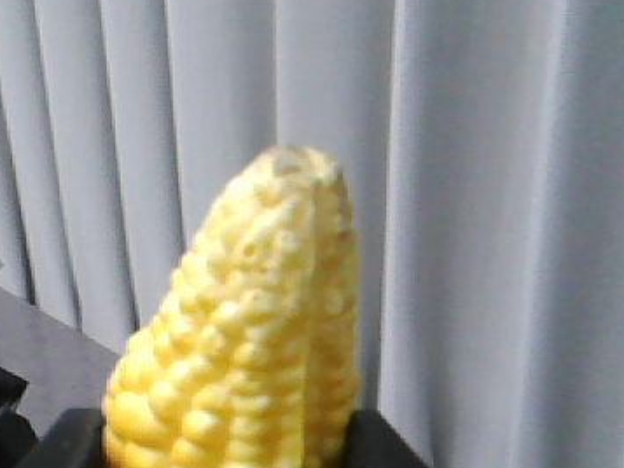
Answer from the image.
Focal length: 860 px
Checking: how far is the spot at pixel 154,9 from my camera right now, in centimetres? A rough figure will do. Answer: 80 cm.
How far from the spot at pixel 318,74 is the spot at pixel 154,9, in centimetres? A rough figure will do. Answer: 19 cm.
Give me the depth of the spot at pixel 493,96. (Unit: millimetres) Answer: 635 mm.
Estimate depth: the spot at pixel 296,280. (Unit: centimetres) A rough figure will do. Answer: 10 cm.
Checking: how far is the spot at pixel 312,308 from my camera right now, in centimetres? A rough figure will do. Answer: 10 cm.
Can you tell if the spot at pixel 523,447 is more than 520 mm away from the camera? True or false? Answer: True.
